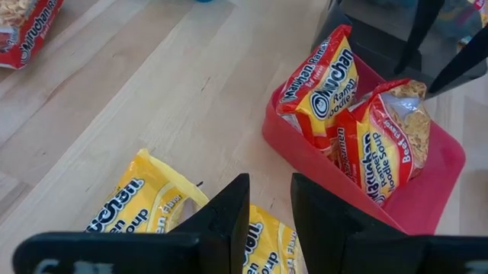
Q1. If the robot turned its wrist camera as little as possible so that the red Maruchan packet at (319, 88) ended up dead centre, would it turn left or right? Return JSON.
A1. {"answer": "right"}

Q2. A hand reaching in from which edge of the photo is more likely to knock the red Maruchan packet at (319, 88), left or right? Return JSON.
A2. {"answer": "right"}

